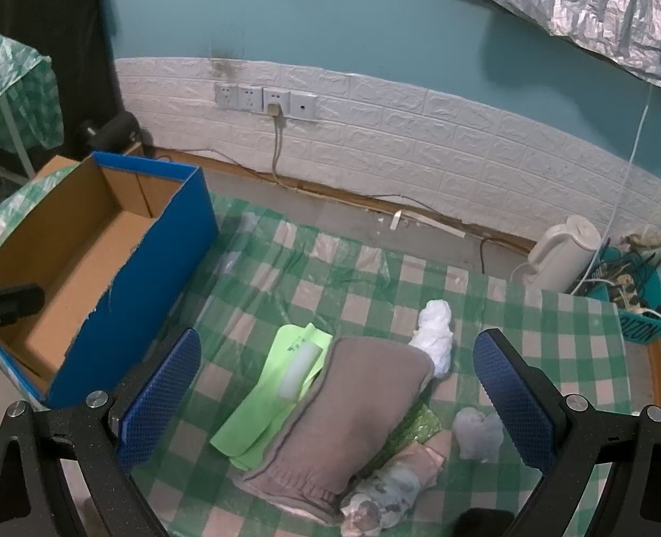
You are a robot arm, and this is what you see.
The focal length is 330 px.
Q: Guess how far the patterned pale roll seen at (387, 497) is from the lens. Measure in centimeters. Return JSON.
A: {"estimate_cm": 22.5}
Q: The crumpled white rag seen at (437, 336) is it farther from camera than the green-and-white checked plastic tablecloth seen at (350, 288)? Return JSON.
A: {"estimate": false}
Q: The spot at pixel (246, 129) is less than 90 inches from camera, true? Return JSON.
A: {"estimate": true}
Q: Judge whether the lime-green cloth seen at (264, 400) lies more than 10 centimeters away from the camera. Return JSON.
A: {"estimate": true}
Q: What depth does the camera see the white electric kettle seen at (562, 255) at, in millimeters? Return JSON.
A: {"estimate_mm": 698}
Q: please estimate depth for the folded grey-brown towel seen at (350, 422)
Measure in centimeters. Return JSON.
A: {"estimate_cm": 25.2}
